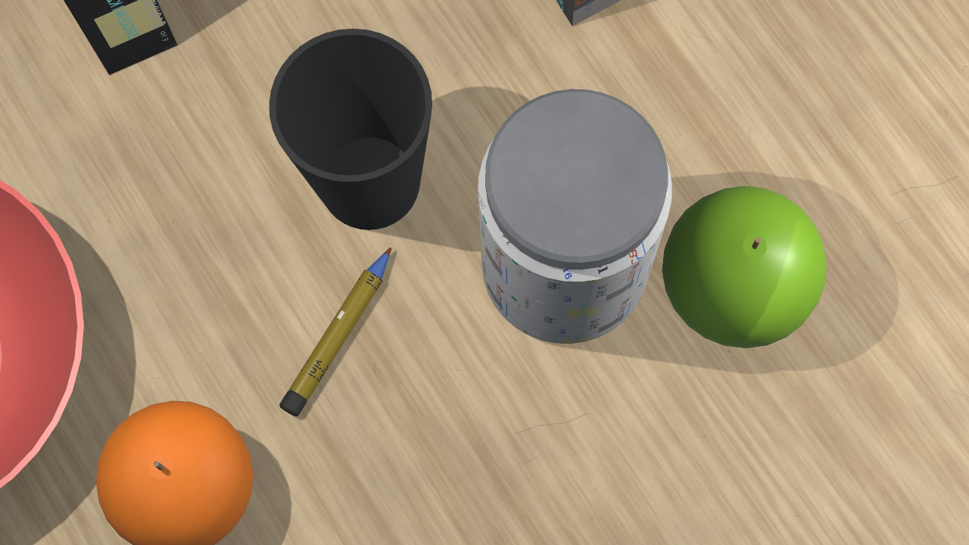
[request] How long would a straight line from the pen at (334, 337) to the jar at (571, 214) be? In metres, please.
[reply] 0.175 metres
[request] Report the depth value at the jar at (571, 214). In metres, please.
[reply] 0.682 metres
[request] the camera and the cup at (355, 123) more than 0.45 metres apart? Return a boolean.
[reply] true
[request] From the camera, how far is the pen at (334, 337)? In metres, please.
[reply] 0.806 metres
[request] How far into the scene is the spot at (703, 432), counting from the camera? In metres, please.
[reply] 0.803 metres
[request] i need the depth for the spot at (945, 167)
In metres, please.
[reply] 0.837 metres
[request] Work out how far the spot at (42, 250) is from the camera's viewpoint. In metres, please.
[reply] 0.795 metres
